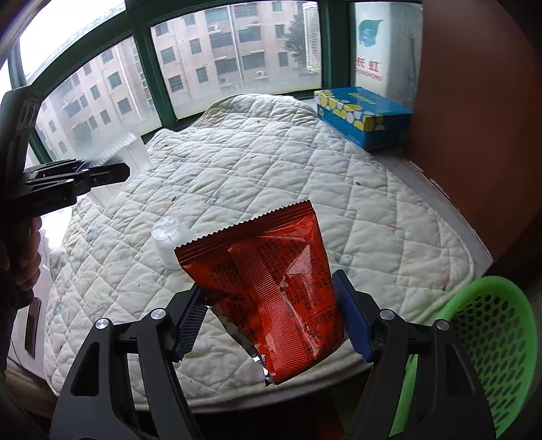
viewer distance to the point at (329, 374): 16.2 cm
the point at (238, 86) depth estimate: 62.0 cm
the point at (240, 284) depth (from camera): 9.8 cm
the point at (396, 220) camera depth: 27.2 cm
depth gap the point at (123, 304) vs the point at (185, 348): 16.5 cm
the point at (378, 159) depth value: 37.9 cm
